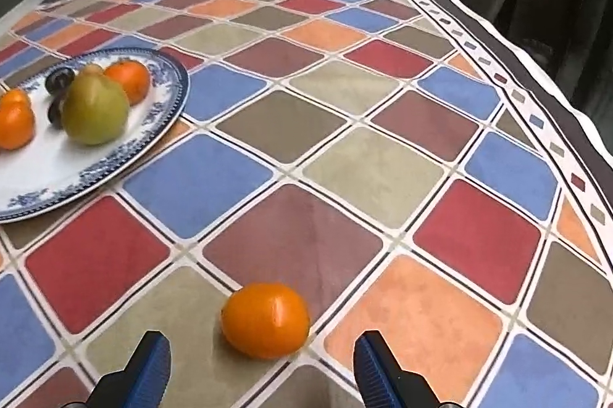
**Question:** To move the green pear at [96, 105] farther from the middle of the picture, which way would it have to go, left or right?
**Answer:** Left

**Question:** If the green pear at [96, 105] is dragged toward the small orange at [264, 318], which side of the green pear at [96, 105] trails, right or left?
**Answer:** Left

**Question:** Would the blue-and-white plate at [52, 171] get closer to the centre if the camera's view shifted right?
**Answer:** No

